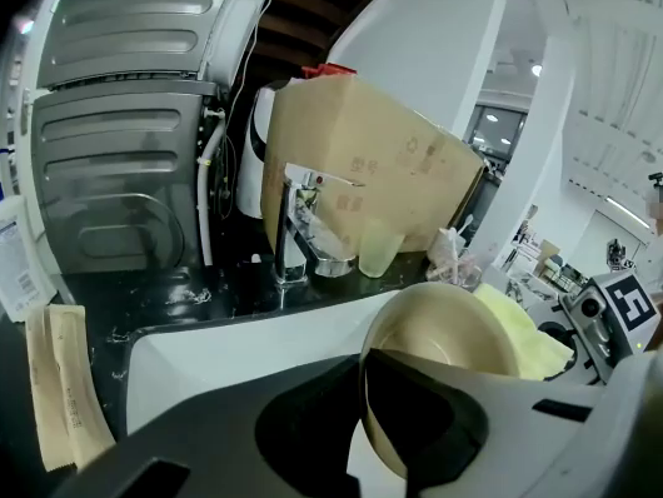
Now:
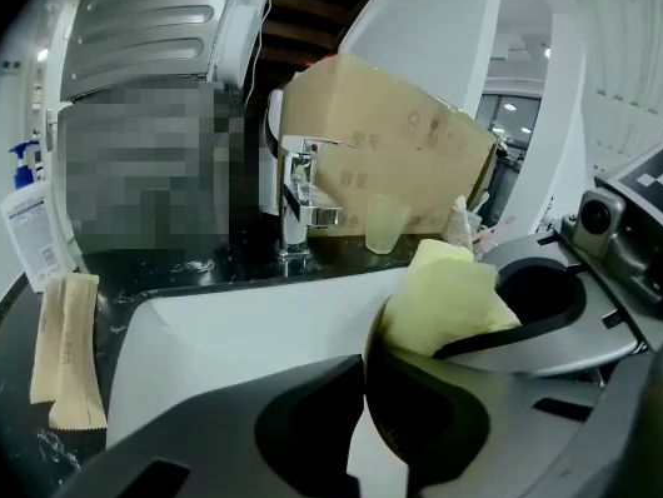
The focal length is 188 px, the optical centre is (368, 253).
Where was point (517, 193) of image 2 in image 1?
[495, 209]
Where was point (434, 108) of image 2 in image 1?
[432, 135]
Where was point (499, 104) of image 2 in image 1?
[482, 114]
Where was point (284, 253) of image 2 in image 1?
[282, 280]
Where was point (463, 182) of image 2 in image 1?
[450, 202]
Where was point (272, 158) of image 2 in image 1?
[256, 159]
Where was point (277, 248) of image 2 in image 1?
[273, 274]
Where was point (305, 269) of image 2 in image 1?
[305, 299]
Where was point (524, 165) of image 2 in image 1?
[504, 181]
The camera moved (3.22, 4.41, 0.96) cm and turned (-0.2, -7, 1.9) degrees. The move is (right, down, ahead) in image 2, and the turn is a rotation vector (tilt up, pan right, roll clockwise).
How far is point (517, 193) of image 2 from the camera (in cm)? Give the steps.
Match in image 1: (495, 209)
Lens distortion: too large to triangulate
Depth by eye ≈ 109.6 cm
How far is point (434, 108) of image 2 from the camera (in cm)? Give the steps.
Match in image 1: (432, 135)
Lens distortion: too large to triangulate
Depth by eye ≈ 32.1 cm
